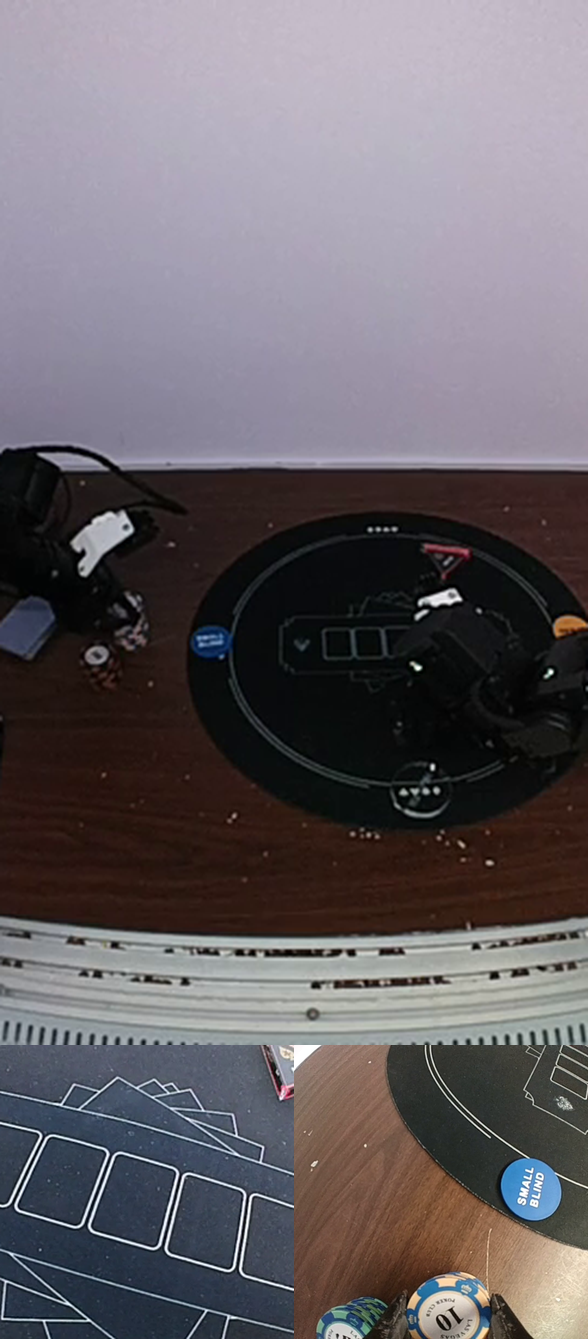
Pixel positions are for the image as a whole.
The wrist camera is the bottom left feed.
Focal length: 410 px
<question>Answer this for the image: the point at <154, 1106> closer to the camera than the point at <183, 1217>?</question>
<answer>No</answer>
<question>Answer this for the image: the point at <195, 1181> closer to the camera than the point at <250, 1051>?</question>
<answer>Yes</answer>
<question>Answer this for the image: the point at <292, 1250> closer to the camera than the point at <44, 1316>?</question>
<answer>No</answer>
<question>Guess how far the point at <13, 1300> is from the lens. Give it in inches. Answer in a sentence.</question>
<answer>Looking through the camera, the point at <13, 1300> is about 6.2 inches away.</answer>
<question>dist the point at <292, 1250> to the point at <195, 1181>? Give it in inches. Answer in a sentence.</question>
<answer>The estimated distance from the point at <195, 1181> to the point at <292, 1250> is 2.3 inches.</answer>
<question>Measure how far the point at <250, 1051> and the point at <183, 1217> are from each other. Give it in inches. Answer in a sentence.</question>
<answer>In the real scene, the point at <250, 1051> and the point at <183, 1217> are separated by 5.6 inches, point to point.</answer>
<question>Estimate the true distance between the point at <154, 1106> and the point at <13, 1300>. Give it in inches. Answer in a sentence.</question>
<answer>Measured in 3D, the distance from the point at <154, 1106> to the point at <13, 1300> is 5.0 inches.</answer>
